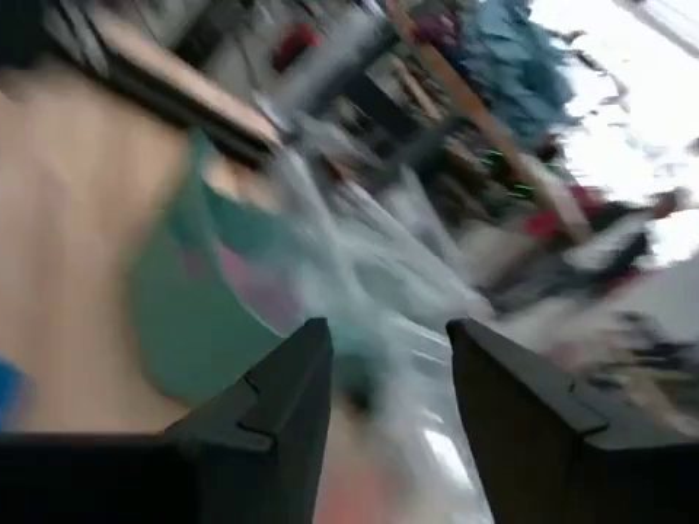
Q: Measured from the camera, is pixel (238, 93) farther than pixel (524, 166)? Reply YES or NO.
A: YES
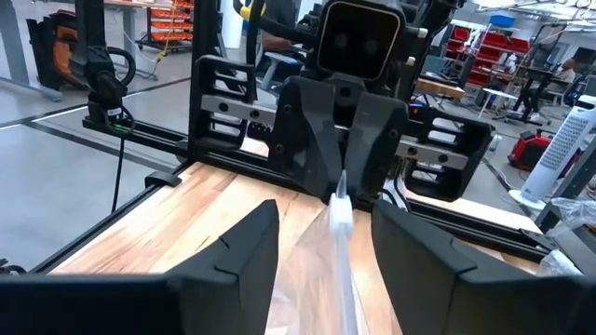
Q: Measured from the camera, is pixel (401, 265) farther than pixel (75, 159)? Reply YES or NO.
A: NO
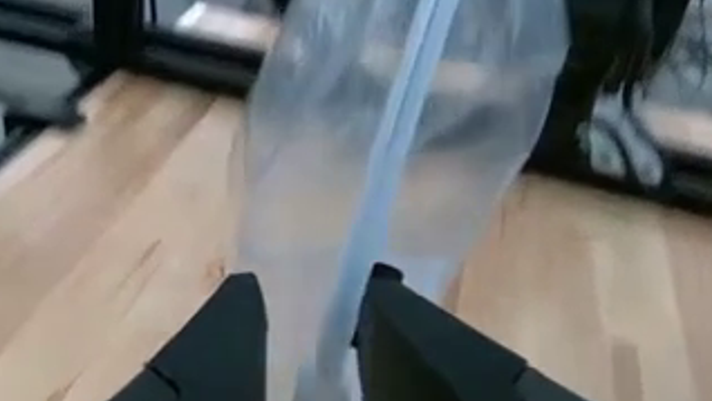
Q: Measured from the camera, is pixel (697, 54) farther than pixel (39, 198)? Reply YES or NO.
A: YES
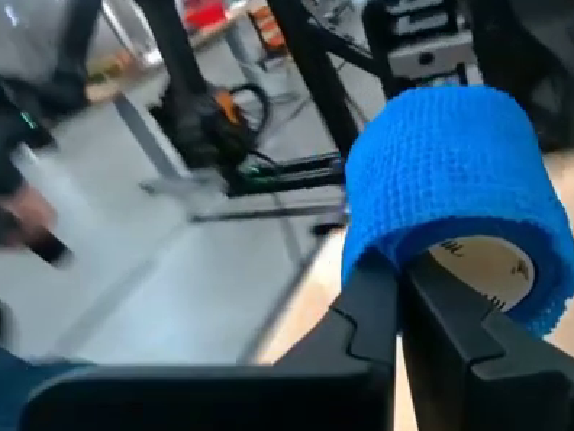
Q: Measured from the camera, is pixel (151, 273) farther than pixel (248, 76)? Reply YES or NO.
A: NO
